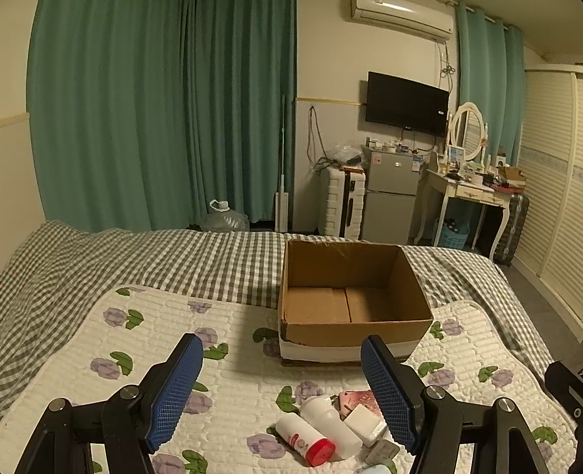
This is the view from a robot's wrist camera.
From this vantage point, how far off is the spot at column 207, row 43? Tell me briefly.
Roughly 5.8 ft.
How far off is the spot at column 352, row 129 from the spot at column 246, row 59? Tell me briefly.
Looks like 3.4 ft.
How far is the spot at column 207, row 43 from the spot at column 414, row 95? Tell me briefly.
My estimate is 5.7 ft.
Please tell me the depth of the spot at column 209, row 294 as seen from the camera. Tell me briefly.
Somewhere near 1.6 ft.
Check: the spot at column 352, row 129 nearer than 10 ft to camera?
yes
the camera and the spot at column 291, row 138 less than 3 ft apart?
no
Calculate the distance from the spot at column 209, row 294 to the spot at column 291, row 138. Tell me briefly.
Somewhere around 6.1 ft.
